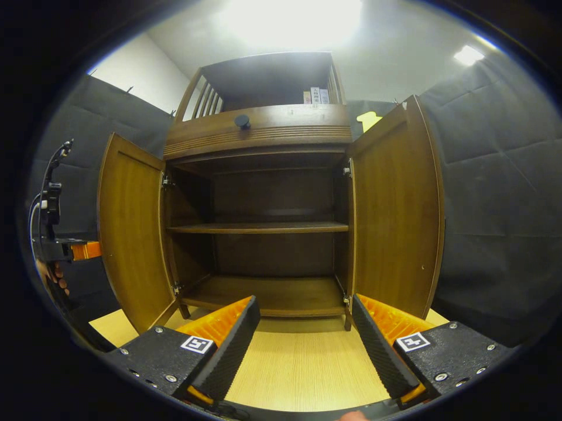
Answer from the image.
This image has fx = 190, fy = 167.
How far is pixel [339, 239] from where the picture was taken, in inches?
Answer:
25 inches.
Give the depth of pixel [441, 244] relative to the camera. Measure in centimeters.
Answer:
15 centimeters.
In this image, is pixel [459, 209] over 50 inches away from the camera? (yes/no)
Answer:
No.
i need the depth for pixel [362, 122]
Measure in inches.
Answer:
42 inches.
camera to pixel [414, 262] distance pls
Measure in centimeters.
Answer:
20 centimeters.
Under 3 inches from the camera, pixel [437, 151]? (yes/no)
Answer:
No.
